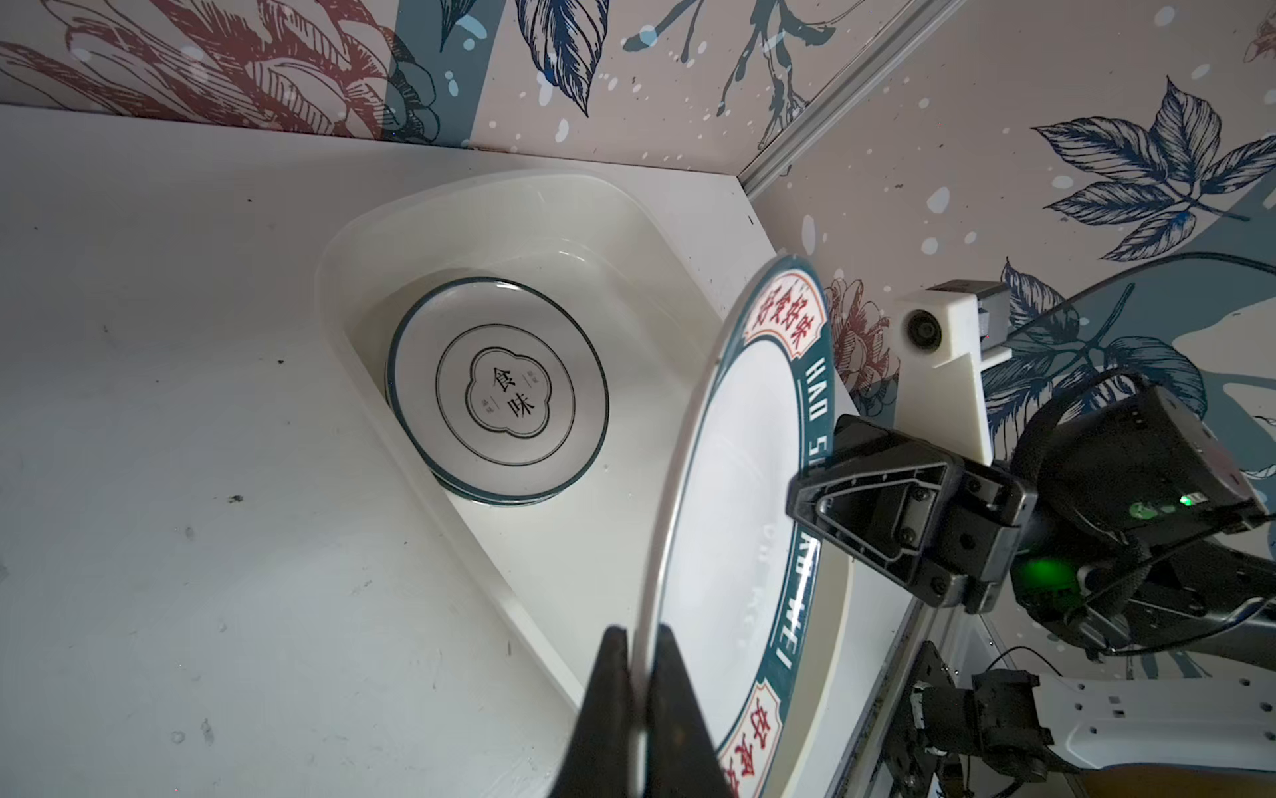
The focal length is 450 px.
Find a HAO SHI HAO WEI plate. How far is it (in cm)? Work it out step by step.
Position in the image: (494, 370)
Edge pixels: (435, 289), (562, 488)
Size in the image = √((562 − 435)² + (488 − 289)²) = 236 px
Real size ≈ 17.9 cm
Distance = focal length × real size ÷ size in the image = 450 × 17.9 ÷ 236 = 34.1 cm
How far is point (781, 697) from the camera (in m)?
0.19
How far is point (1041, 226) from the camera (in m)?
0.60
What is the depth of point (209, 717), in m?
0.23
